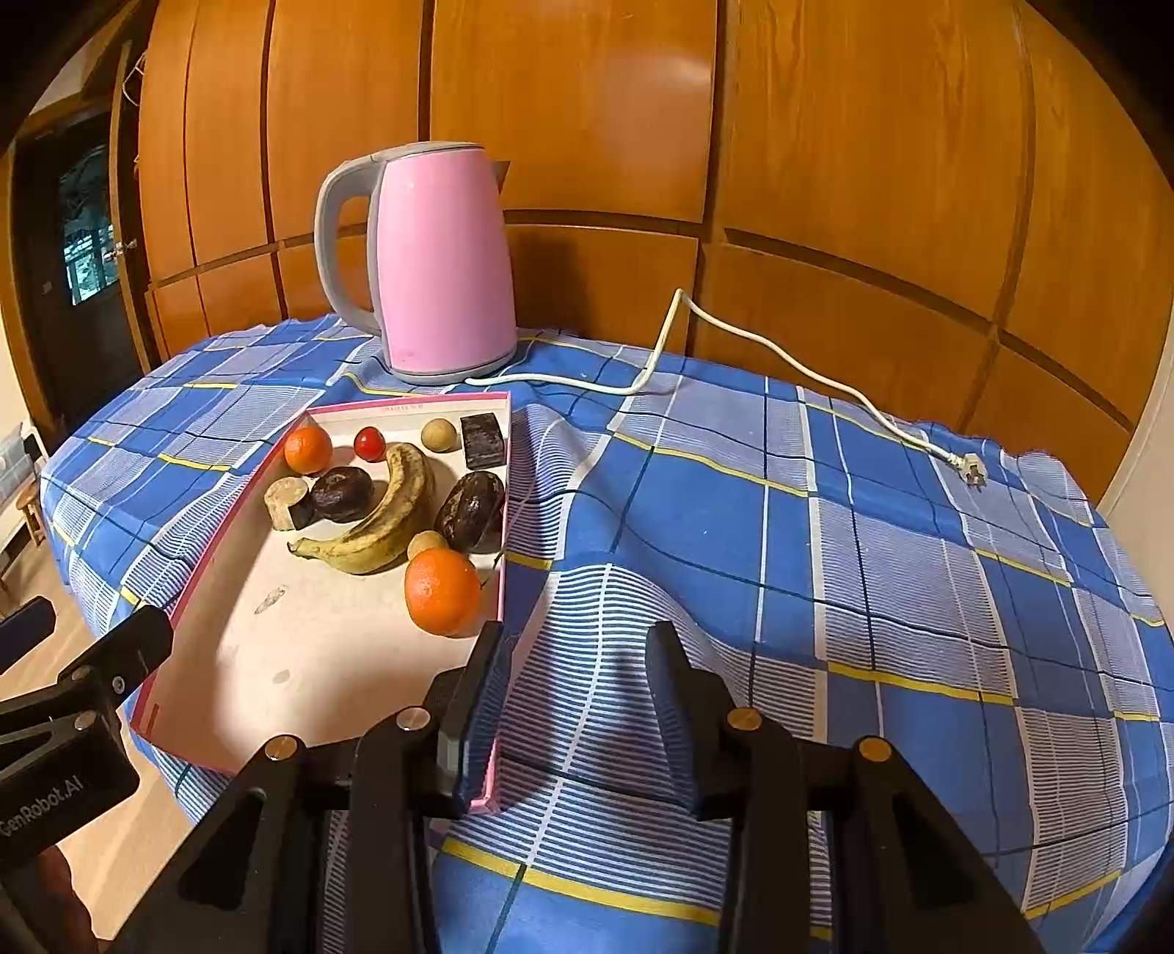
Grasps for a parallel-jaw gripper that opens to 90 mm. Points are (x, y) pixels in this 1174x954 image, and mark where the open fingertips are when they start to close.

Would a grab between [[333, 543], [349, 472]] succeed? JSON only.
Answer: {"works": true}

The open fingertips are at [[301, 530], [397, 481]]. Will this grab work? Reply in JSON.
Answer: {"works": false, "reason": "blocked"}

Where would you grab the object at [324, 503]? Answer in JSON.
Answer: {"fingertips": [[265, 520], [379, 482]]}

